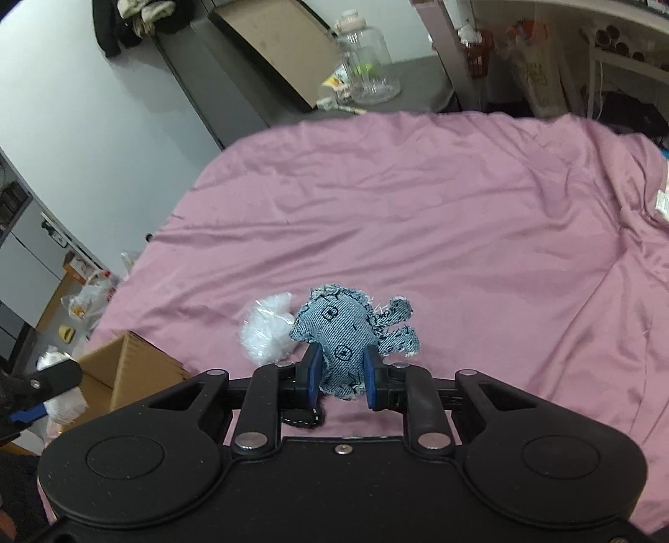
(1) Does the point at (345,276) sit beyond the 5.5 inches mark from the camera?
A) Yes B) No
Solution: A
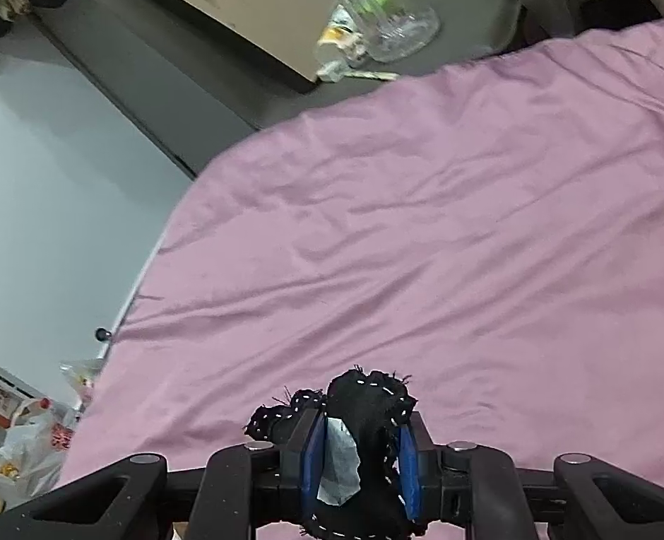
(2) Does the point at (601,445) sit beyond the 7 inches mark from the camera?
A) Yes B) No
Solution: A
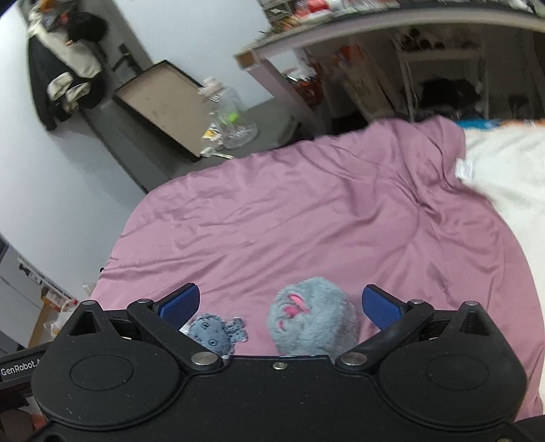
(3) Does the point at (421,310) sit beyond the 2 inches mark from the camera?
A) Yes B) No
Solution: A
